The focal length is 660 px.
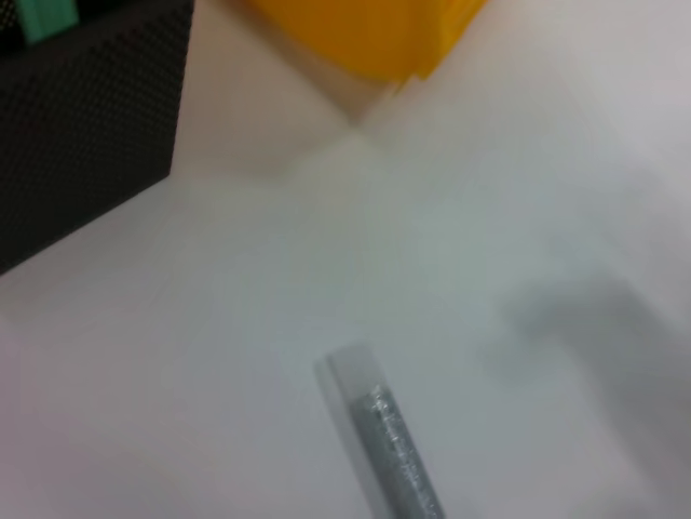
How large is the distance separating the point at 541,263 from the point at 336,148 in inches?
3.83

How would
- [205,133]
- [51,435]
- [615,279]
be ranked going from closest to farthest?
[51,435], [205,133], [615,279]

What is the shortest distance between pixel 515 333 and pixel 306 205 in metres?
0.097

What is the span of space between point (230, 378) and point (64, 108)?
0.109 metres

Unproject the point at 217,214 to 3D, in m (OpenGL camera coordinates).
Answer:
(-0.044, 0.017, -0.238)

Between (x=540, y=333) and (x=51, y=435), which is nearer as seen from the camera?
(x=51, y=435)

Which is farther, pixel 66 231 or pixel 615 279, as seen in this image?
pixel 615 279

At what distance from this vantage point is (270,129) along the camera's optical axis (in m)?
0.253

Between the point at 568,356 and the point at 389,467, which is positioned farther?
the point at 568,356

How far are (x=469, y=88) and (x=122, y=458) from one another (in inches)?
7.93

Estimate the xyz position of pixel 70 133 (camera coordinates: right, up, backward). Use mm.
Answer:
(-64, 31, -159)

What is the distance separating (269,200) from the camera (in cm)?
24.5

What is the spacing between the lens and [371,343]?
0.242 meters

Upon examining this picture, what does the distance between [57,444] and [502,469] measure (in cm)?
15.4

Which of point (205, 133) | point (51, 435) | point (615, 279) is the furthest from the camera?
point (615, 279)

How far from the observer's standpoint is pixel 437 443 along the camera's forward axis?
0.787 feet

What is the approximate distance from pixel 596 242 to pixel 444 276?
0.075 m

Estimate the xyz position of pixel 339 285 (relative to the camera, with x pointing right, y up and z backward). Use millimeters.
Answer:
(0, -9, -245)

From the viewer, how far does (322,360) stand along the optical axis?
0.772ft

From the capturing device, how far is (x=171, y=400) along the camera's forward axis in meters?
0.216

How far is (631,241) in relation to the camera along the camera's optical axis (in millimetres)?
291

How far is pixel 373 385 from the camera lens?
0.238 metres

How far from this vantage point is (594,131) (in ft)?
0.989
